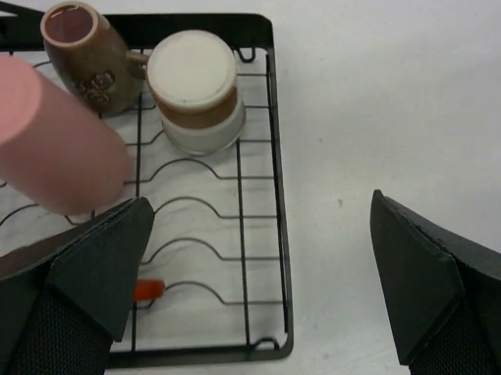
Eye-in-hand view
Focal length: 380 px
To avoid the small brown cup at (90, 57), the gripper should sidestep right.
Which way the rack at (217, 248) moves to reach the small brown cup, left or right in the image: left.
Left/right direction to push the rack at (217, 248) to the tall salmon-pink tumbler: left.
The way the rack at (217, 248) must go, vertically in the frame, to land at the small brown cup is up.
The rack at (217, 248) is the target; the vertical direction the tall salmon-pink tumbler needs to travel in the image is down.
